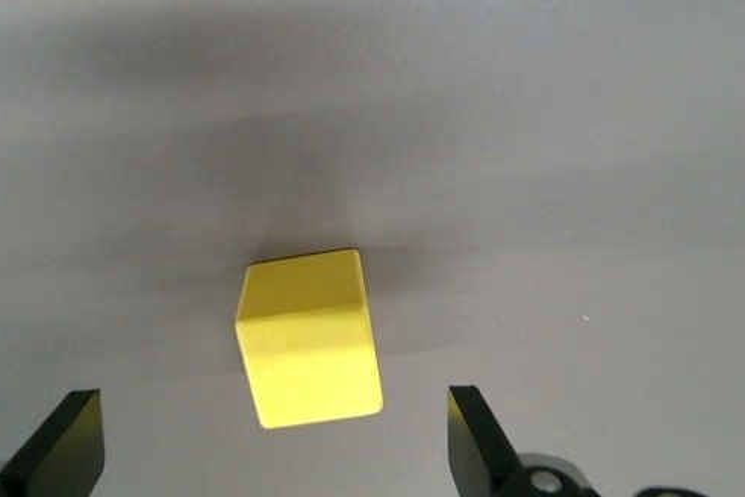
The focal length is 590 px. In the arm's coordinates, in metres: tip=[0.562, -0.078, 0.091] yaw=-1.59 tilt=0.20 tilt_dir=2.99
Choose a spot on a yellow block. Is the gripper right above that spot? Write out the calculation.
Yellow block: pixel (308, 338)
Spot straight below the gripper: (290, 270)
Gap right in the image ≈ 0.008 m
Gap up in the image ≈ -0.015 m
Image right, in the arm's axes = (cos(yaw), sin(yaw)) = (cos(-1.59), sin(-1.59)) = (-0.019, -1.000)
Image up, in the arm's axes = (-sin(yaw), cos(yaw)) = (1.000, -0.019)
Move = gap right · image right + gap up · image up = 0.008 · (-0.019, -1.000) + (-0.015) · (1.000, -0.019) = (-0.015, -0.008) m
Goal = tip + move = (0.562, -0.078) + (-0.015, -0.008) = (0.547, -0.086) m
Distance to move = √((-0.015)² + (-0.008)²) = 0.017 m
Lined up (within 0.02 m)? 0.017 < 0.02, so yes
